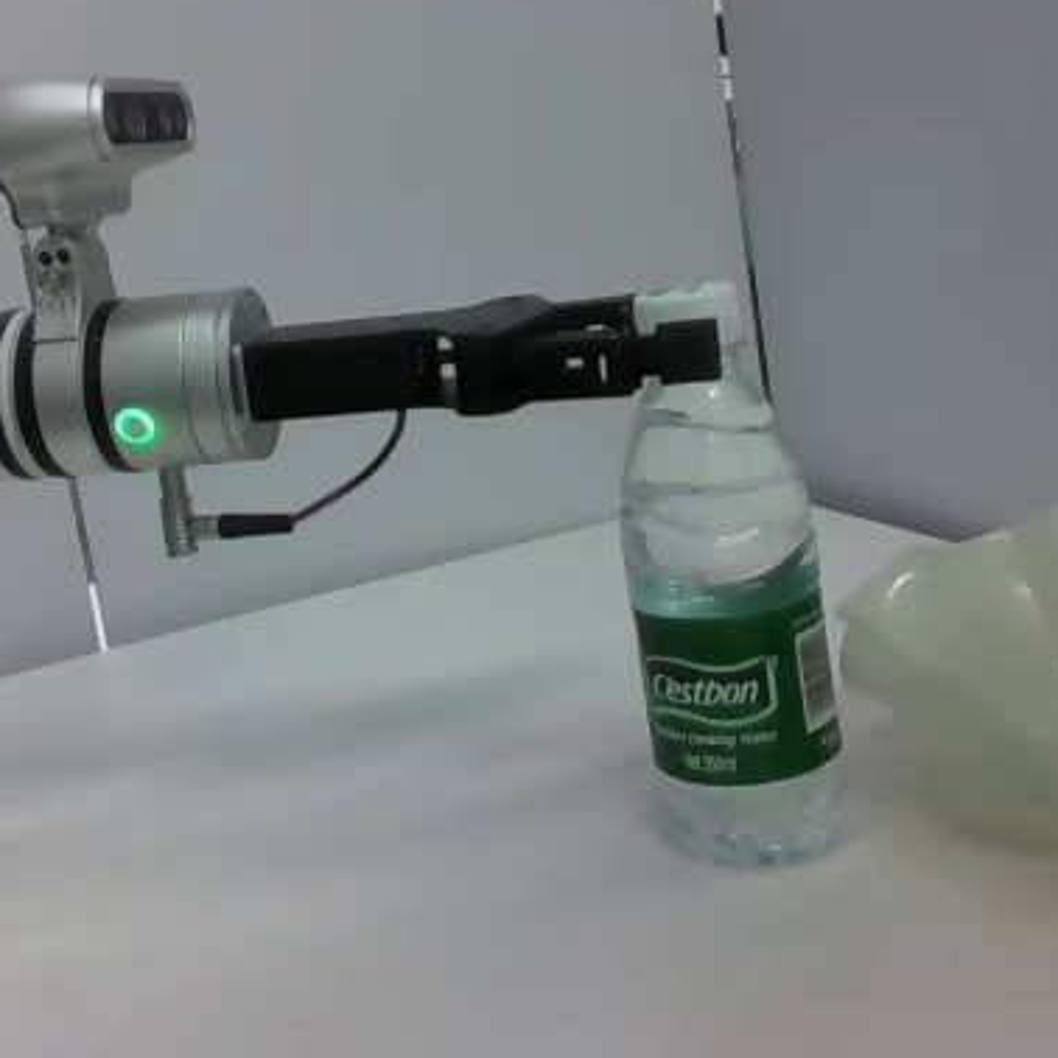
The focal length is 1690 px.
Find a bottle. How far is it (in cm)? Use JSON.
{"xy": [715, 524], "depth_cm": 50.8}
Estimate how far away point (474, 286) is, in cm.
94.5
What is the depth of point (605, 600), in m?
0.832
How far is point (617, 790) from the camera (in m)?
0.598
